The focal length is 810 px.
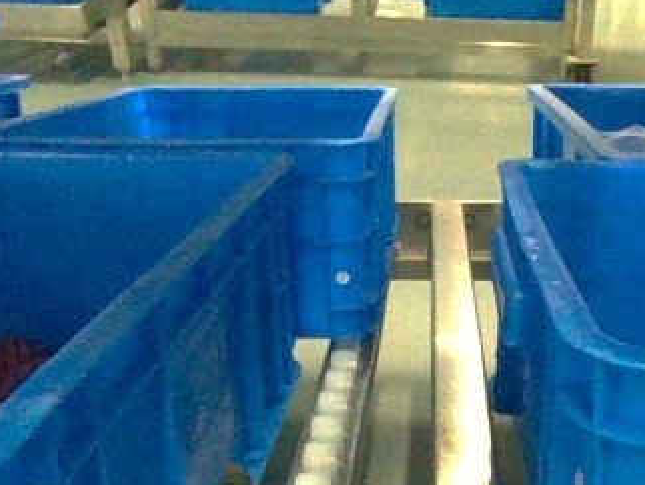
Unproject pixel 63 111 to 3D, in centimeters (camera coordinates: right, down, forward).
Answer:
(-24.0, -12.2, 83.7)

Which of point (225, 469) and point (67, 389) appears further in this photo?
point (225, 469)

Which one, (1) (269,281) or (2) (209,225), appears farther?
(1) (269,281)

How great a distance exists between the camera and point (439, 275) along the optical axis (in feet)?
2.444

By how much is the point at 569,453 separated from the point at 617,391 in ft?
0.126

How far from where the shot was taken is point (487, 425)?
1.667 ft

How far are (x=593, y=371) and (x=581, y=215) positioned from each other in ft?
1.039

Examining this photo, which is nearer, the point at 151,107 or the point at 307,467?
the point at 307,467

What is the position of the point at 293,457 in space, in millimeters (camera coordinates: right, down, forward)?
(-20, 151, 568)

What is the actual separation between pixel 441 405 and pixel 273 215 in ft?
0.543

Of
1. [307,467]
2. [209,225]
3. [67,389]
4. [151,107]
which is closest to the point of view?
[67,389]

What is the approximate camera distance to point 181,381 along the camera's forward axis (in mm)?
357

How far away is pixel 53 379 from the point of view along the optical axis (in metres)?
0.246

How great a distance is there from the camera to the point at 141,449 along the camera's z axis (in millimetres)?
311

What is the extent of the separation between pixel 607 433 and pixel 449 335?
1.295ft

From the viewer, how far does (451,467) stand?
1.537 ft

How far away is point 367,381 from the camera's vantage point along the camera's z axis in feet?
2.051

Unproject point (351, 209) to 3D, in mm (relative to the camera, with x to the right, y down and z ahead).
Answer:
(23, -24, 626)

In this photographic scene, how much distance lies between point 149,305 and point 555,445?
155 mm

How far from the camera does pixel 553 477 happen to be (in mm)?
273

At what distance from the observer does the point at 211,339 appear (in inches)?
15.83

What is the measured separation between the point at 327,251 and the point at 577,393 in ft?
1.301

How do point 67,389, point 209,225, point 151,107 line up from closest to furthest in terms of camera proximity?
point 67,389, point 209,225, point 151,107
